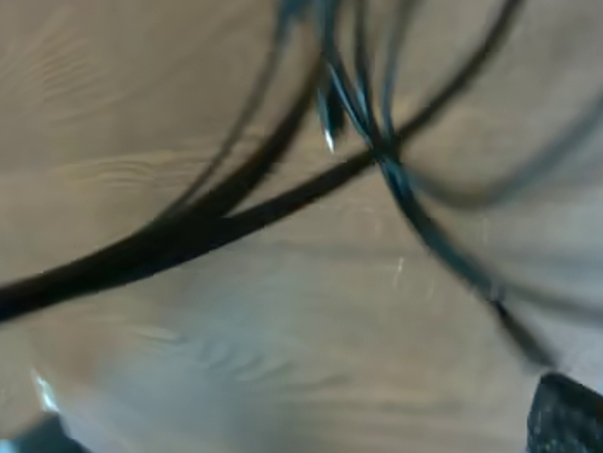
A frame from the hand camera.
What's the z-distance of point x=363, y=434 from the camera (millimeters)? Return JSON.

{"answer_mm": 373}

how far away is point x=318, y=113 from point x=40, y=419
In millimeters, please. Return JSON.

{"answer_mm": 791}

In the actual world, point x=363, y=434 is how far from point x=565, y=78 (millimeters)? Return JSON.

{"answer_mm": 256}

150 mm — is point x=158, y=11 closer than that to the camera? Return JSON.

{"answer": false}

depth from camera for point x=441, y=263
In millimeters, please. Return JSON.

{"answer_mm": 277}

